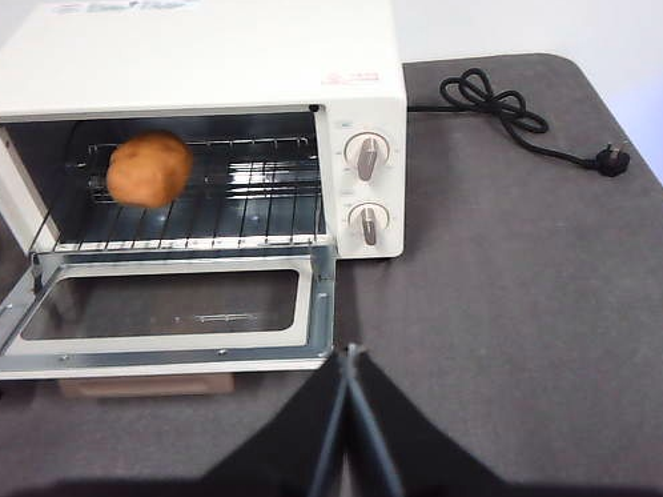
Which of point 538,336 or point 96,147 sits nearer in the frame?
point 538,336

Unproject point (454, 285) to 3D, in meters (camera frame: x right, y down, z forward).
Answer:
(0.121, 0.037, 0.586)

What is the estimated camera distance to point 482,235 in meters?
0.635

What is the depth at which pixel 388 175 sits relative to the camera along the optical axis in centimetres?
51.1

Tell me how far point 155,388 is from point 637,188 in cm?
55.5

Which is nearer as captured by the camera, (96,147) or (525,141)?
(96,147)

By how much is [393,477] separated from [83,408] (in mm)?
491

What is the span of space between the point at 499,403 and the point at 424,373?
0.067m

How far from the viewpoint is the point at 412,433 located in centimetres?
9.2

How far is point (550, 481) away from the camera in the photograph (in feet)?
1.449

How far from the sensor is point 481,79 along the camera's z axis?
813mm

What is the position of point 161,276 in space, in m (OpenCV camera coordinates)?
(-0.165, 0.027, 0.591)

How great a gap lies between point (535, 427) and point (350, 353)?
0.397 m

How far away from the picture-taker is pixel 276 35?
0.540 metres

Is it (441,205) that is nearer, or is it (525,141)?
(441,205)

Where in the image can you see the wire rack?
(216,204)

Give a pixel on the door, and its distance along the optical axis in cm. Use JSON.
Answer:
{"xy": [157, 317], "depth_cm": 57.8}

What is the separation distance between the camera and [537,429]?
472 mm

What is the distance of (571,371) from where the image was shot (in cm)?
50.9

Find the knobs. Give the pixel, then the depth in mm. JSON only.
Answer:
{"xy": [369, 157], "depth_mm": 483}

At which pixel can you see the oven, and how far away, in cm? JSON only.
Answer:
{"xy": [197, 57], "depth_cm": 51.7}
